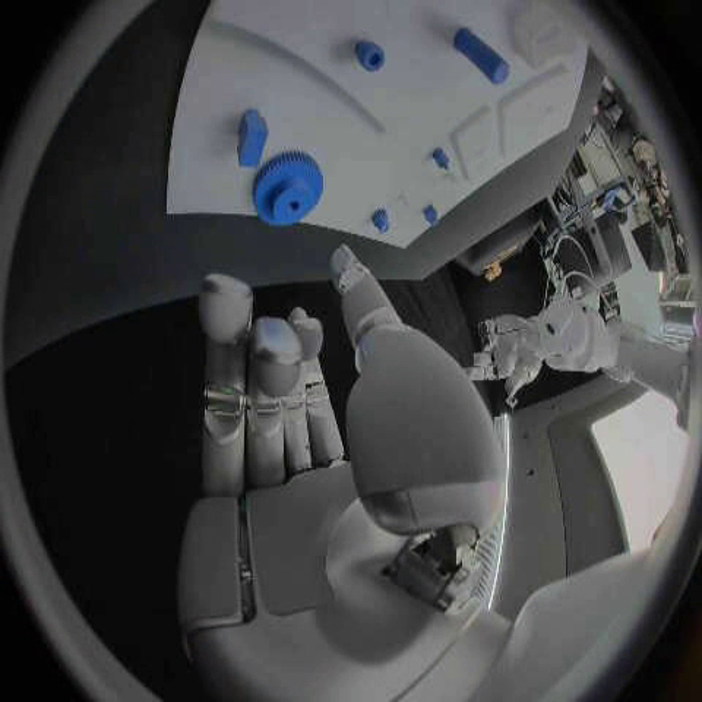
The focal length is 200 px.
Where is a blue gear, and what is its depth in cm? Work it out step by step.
Location: (291, 183)
Edges: (288, 152), (288, 224)
Span in the image = 224 - 152 = 72 px
Actual span ≈ 4.9 cm
Distance = focal length · actual span / span in the image = 200 · 4.9 / 72 = 13.6 cm
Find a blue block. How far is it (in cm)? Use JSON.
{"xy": [249, 157], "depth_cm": 8.2}
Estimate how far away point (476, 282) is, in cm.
229.9
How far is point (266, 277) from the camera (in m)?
0.264
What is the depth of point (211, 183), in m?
0.103
